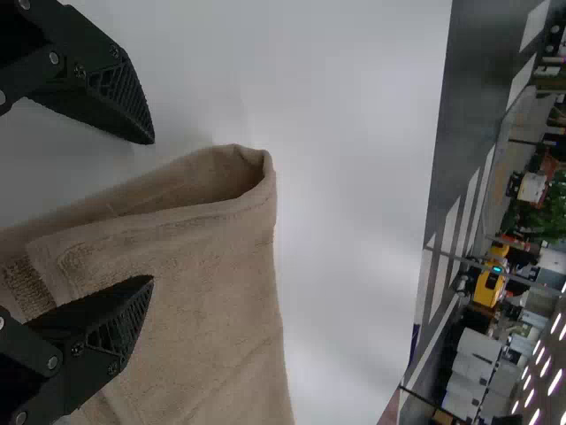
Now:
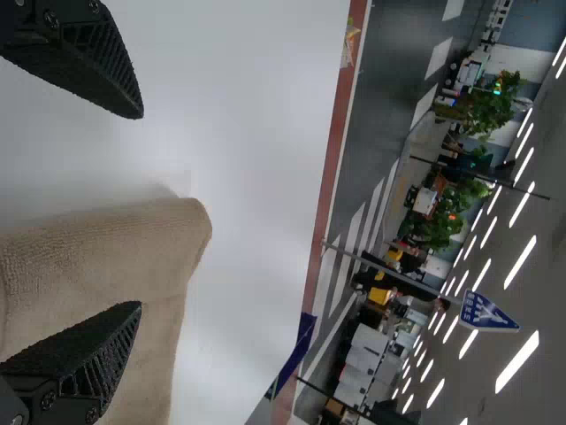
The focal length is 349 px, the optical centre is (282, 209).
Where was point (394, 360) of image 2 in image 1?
[511, 369]
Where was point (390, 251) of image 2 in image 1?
[493, 246]
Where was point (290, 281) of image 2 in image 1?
[402, 299]
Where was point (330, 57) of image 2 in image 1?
[433, 61]
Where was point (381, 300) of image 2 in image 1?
[489, 302]
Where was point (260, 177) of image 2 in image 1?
[371, 200]
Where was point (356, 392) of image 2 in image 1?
[468, 404]
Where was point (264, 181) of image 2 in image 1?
[375, 203]
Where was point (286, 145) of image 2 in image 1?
[394, 163]
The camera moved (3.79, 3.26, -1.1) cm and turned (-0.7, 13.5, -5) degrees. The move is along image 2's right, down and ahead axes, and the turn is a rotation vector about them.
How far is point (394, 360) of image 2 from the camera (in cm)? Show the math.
In image 1: (511, 369)
Lens distortion: small
Without the rotation = (511, 369) rotated by (0.7, -13.5, 5) degrees = (394, 361)
Disparity in y = 361 - 360 = 1 px, too small to triangulate
Depth by eye ≈ 920.2 cm
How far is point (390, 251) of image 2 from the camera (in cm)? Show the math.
In image 1: (493, 246)
Lens distortion: small
Without the rotation = (493, 246) rotated by (0.7, -13.5, 5) degrees = (390, 251)
Disparity in x = 390 - 390 = 0 px, too small to triangulate
Depth by eye ≈ 894.7 cm
